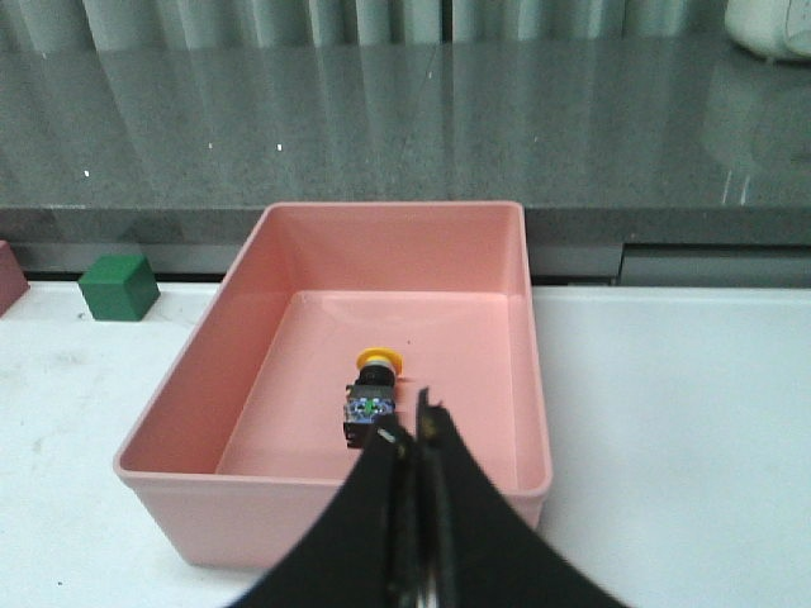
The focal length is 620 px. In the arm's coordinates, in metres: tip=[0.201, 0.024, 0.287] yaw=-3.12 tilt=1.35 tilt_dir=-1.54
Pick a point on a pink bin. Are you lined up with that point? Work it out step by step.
Pink bin: at (235, 456)
Spot straight below the gripper: below the picture
Offset right in the picture ≈ -0.149 m
Offset up in the picture ≈ 0.242 m
Picture right, in the arm's axes = (cos(yaw), sin(yaw)) = (cos(-3.12), sin(-3.12)) = (-1.000, -0.022)
Picture up, in the arm's axes = (-sin(yaw), cos(yaw)) = (0.022, -1.000)
Move = offset right * picture right + offset up * picture up = -0.149 * (-1.000, -0.022) + 0.242 * (0.022, -1.000) = (0.154, -0.239) m
Target = tip + move = (0.201, 0.024) + (0.154, -0.239) = (0.355, -0.215) m
Length of the move = sqrt(0.154^2 + (-0.239)^2) = 0.284 m
Lined up (within 0.02 m)? 0.284 >= 0.02, so no
